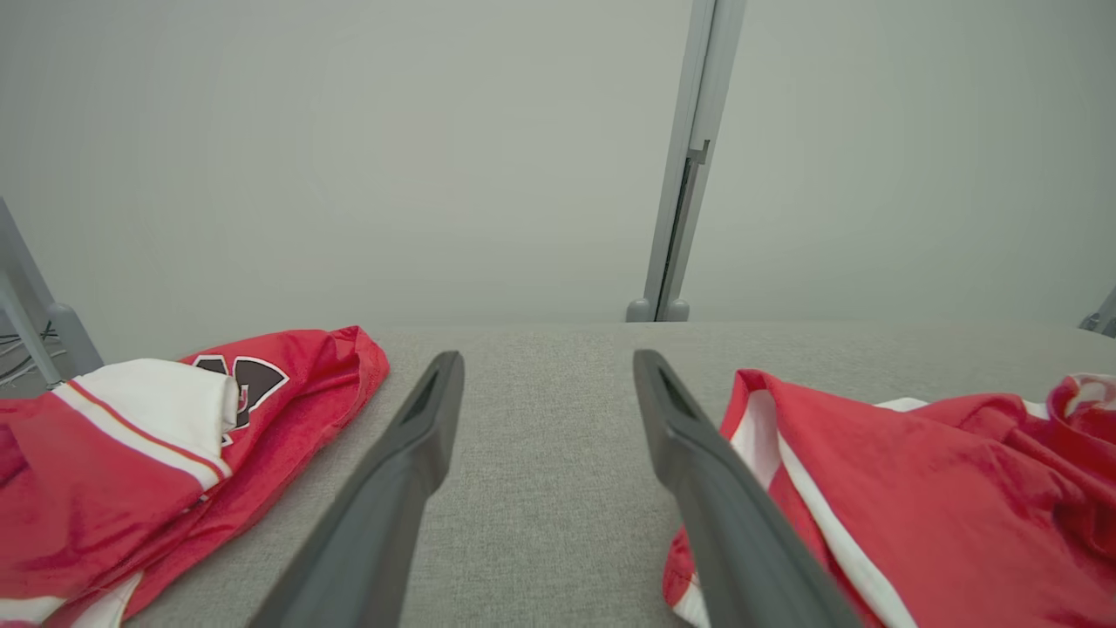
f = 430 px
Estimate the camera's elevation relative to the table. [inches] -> 7.3
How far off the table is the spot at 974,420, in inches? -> 1.2
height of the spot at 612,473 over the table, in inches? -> 0.0
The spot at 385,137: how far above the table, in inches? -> 5.7
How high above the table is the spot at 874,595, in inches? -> 1.6
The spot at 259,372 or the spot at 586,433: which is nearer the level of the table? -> spot at 586,433
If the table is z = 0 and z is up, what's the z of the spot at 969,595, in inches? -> 0.9
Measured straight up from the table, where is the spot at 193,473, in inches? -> 1.0
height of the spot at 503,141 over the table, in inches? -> 5.5
